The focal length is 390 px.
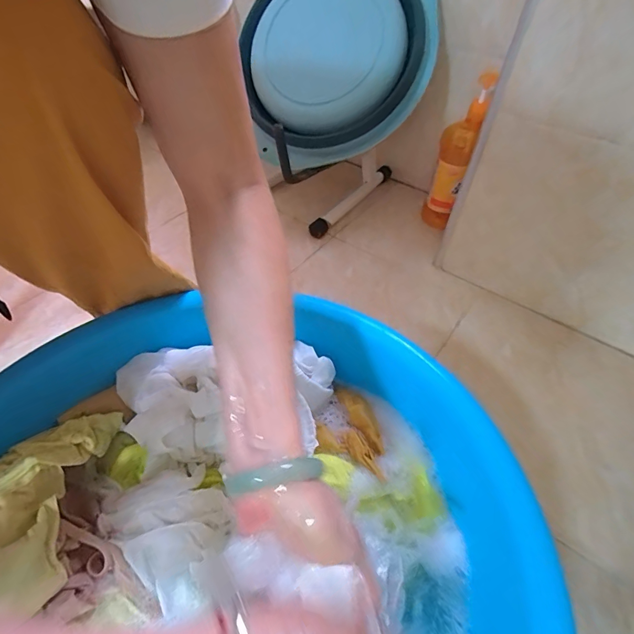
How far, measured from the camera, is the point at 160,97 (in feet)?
0.776

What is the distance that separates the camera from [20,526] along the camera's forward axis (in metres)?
0.291

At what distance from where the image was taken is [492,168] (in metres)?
0.567

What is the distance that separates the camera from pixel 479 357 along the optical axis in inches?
23.56

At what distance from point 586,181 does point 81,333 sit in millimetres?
635

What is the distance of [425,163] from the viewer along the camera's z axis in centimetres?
83.9

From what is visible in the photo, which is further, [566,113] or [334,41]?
[334,41]

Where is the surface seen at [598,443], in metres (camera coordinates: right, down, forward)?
(0.373, 0.168, 0.513)

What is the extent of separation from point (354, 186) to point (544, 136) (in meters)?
0.630

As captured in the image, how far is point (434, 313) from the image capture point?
2.168 ft

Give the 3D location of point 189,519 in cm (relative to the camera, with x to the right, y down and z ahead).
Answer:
(-10.7, 17.1, 32.7)

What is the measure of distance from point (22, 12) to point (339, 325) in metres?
0.344

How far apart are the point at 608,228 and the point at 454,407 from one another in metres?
0.379

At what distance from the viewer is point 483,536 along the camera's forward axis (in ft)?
1.057

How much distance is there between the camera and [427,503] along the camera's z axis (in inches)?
14.38

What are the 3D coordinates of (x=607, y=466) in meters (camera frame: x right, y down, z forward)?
(0.370, 0.191, 0.492)

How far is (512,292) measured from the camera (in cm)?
65.9

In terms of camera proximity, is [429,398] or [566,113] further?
[566,113]

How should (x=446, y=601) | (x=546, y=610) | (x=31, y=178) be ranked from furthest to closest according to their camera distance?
(x=446, y=601), (x=546, y=610), (x=31, y=178)

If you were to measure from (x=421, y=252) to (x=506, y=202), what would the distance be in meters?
0.199

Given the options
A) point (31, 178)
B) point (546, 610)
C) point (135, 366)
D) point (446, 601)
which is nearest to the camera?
point (31, 178)

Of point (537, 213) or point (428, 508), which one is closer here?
point (428, 508)

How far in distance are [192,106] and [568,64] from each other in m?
0.450
